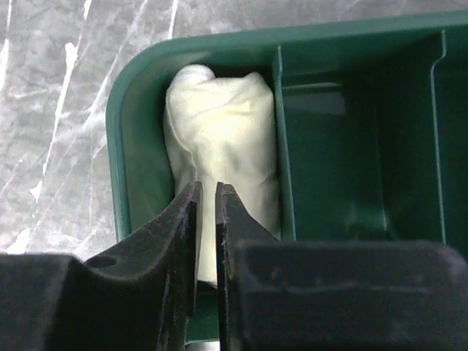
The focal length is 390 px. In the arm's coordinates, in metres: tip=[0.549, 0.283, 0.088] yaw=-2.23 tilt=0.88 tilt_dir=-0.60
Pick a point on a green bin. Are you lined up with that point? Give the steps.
Green bin: pixel (414, 88)
Going straight down, the gripper lands at: (216, 186)
Error right in the image ≈ 0.090 m
Error up in the image ≈ 0.043 m
Image right, in the arm's axes = (cos(yaw), sin(yaw)) = (cos(-2.23), sin(-2.23)) = (-0.612, -0.790)
Image up, in the arm's axes = (-sin(yaw), cos(yaw)) = (0.790, -0.612)
Move = error right × image right + error up × image up = 0.090 × (-0.612, -0.790) + 0.043 × (0.790, -0.612) = (-0.021, -0.097) m
New position = tip + move = (0.549, 0.283) + (-0.021, -0.097) = (0.528, 0.186) m
Length of the move = √((-0.021)² + (-0.097)²) = 0.099 m
Lined up (within 0.02 m)? 0.099 ≥ 0.02, so no
